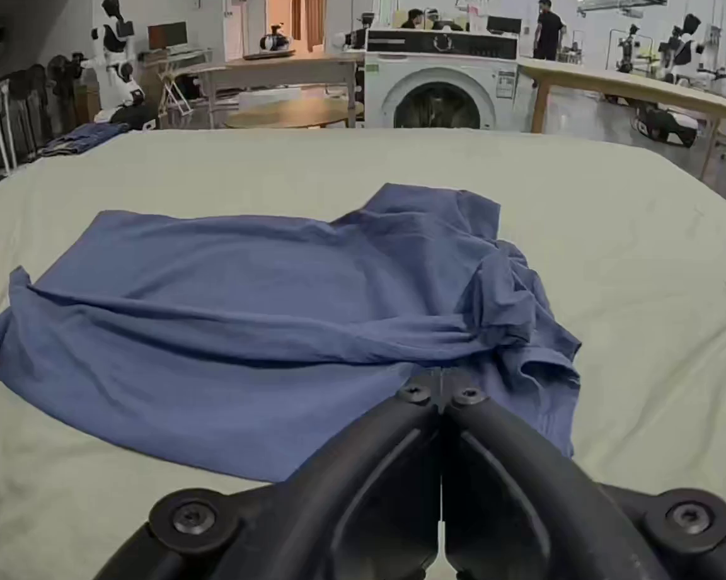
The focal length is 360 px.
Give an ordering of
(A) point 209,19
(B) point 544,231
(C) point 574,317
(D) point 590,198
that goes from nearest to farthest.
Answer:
(C) point 574,317 < (B) point 544,231 < (D) point 590,198 < (A) point 209,19

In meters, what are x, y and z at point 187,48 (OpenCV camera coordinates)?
(-3.029, -3.546, 4.434)

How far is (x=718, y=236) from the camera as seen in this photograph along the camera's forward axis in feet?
1.273

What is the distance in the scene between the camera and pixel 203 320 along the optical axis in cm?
32.4

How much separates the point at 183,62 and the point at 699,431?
6.125 metres

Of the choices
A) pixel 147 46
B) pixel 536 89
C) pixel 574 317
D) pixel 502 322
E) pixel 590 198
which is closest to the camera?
pixel 502 322

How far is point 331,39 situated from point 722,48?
6810 millimetres

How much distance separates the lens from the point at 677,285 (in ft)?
1.047

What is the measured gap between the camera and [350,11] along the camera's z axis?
4.721 m

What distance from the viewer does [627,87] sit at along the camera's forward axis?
968 mm

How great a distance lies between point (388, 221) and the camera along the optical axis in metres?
0.381

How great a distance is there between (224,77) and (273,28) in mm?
2238

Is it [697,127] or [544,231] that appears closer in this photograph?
[544,231]

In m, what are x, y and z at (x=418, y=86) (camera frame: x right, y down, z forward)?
(0.186, -0.762, 1.186)

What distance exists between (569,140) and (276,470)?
986 millimetres

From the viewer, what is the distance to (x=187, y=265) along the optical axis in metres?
0.388

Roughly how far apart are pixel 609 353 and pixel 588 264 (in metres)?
0.149

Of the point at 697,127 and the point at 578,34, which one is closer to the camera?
the point at 697,127

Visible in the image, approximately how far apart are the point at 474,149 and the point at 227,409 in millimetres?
713

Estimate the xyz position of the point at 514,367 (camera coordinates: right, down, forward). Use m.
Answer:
(0.108, 0.061, 0.247)

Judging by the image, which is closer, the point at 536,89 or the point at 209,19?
the point at 536,89

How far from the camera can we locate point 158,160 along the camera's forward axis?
2.504 feet

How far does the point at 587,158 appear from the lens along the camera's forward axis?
0.684 meters
